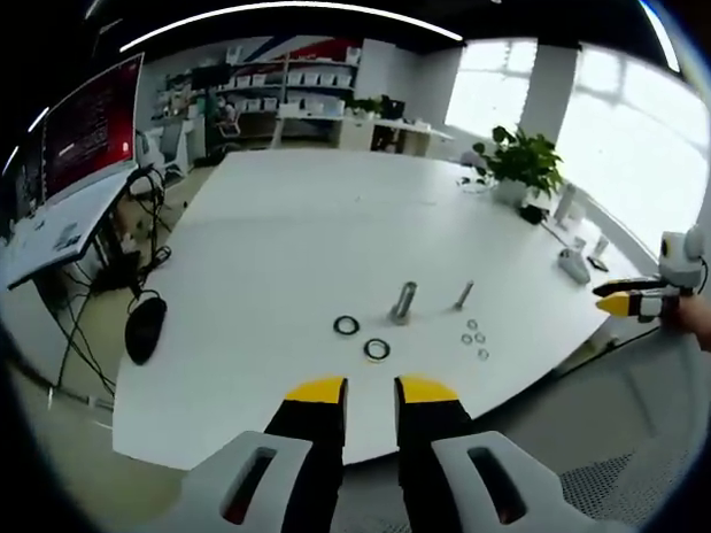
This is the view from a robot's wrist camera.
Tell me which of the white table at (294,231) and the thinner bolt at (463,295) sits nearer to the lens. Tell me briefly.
The thinner bolt is closer.
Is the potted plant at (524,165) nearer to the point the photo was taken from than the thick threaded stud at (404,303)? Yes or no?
No.
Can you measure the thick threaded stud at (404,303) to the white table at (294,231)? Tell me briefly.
Roughly 29.1 centimetres in a straight line.
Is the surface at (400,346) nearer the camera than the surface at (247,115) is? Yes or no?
Yes.
